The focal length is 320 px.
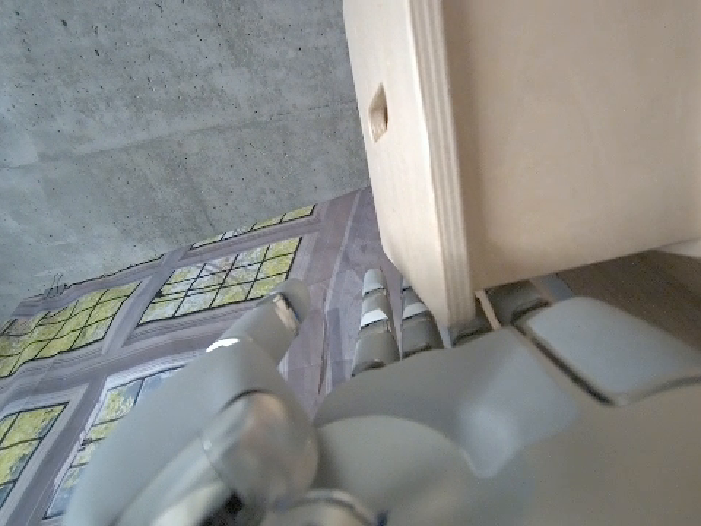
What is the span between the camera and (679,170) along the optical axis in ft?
0.322

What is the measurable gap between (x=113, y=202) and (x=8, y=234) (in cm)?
28.0

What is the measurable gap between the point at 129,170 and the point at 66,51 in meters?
0.234

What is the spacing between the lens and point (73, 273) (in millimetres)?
1015

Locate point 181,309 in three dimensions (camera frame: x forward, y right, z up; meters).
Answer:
(0.653, -0.321, -0.082)

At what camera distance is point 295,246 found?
0.721 meters

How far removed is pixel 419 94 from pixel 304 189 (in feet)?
2.941

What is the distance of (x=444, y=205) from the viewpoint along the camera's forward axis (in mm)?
87

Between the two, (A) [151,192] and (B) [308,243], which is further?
(A) [151,192]

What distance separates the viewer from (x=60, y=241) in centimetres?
95.4

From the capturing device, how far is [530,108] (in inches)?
3.34

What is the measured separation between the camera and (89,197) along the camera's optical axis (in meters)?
0.894

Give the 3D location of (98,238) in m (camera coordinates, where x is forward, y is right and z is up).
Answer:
(0.962, -0.692, 0.060)

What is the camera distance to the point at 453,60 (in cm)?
7.9

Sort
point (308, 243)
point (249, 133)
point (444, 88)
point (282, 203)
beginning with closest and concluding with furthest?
1. point (444, 88)
2. point (308, 243)
3. point (249, 133)
4. point (282, 203)

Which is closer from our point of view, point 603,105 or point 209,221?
point 603,105

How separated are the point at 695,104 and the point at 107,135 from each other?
100.9 cm

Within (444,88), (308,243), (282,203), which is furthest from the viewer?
(282,203)

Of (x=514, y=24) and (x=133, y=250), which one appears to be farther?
(x=133, y=250)

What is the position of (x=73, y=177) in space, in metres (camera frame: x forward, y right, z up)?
(0.859, -0.673, 0.191)

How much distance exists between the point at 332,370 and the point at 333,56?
0.651 meters

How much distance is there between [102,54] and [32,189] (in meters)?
0.376

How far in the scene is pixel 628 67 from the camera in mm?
90
